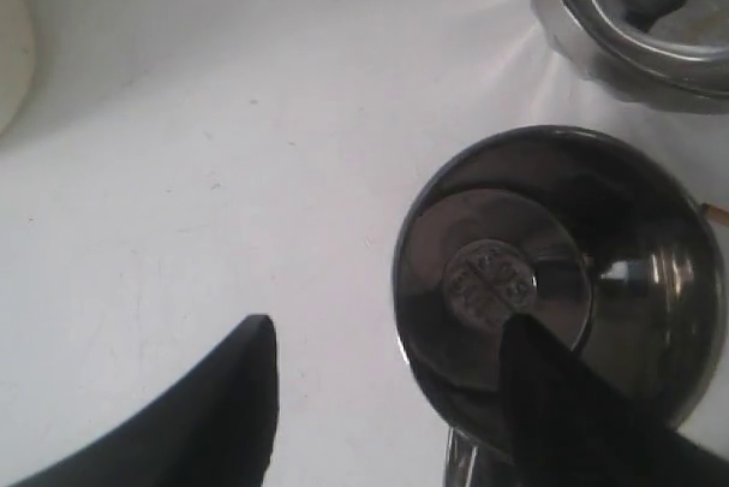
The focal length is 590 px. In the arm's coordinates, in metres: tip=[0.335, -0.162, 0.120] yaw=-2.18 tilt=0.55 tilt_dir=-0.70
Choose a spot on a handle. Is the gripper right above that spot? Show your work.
Handle: at (722, 217)
Going straight down, the gripper lands at: (370, 336)
Offset right in the picture ≈ 0.136 m
Offset up in the picture ≈ 0.046 m
Picture right, in the arm's axes = (cos(yaw), sin(yaw)) = (cos(-2.18), sin(-2.18)) = (-0.572, -0.820)
Picture up, in the arm's axes = (-sin(yaw), cos(yaw)) = (0.820, -0.572)
Move = offset right * picture right + offset up * picture up = 0.136 * (-0.572, -0.820) + 0.046 * (0.820, -0.572) = (-0.040, -0.138) m
Goal = tip + move = (0.335, -0.162) + (-0.040, -0.138) = (0.295, -0.300) m
Distance to move = sqrt((-0.040)^2 + (-0.138)^2) = 0.144 m
Lined up (within 0.02 m)? 0.144 >= 0.02, so no
